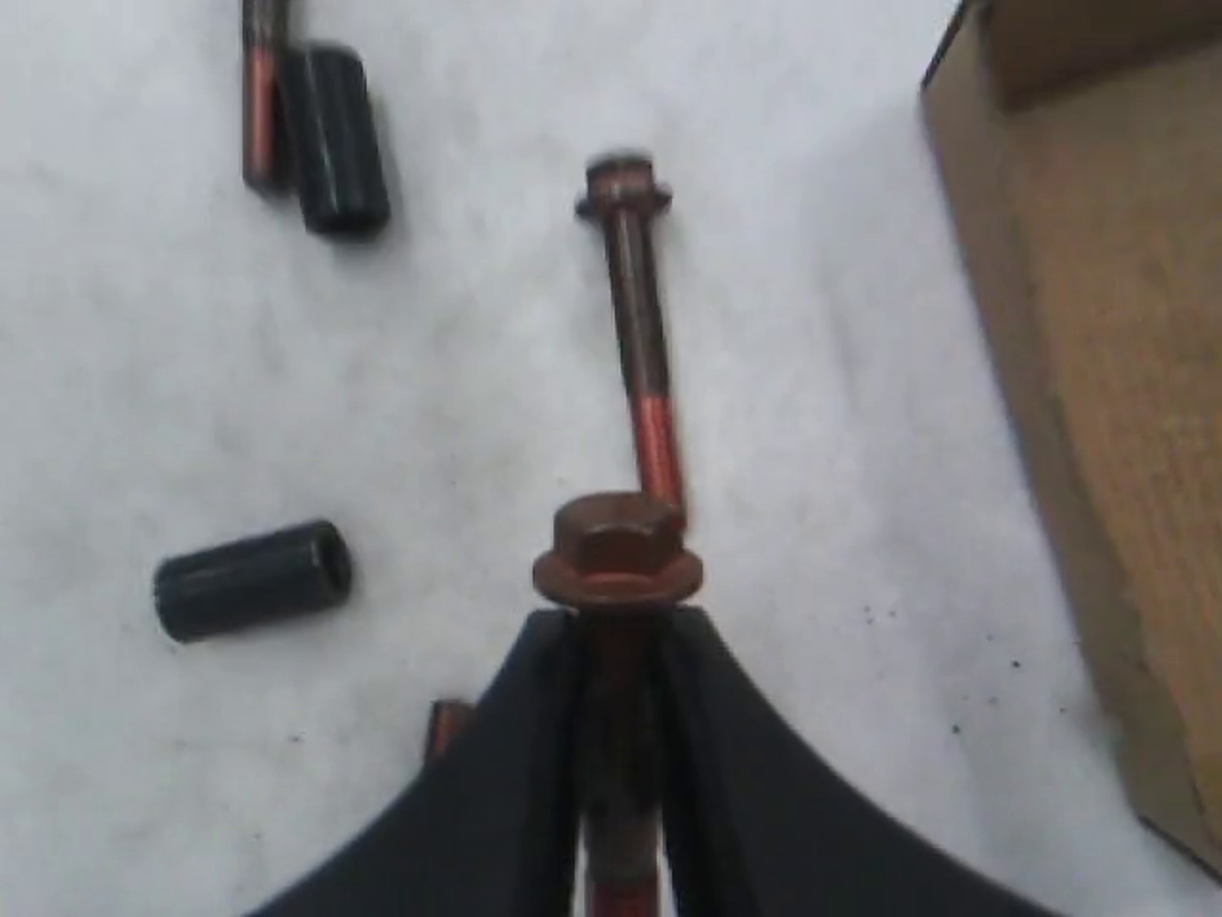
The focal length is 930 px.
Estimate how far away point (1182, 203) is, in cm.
19.0
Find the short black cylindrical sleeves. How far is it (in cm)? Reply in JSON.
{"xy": [251, 579], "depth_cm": 18.9}
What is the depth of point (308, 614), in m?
0.203
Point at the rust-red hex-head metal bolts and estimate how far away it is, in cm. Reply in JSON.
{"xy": [642, 325], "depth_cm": 19.1}
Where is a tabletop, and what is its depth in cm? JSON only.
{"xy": [384, 384], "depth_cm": 20.5}
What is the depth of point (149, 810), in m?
0.202
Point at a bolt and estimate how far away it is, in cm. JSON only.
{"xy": [619, 556], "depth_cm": 10.2}
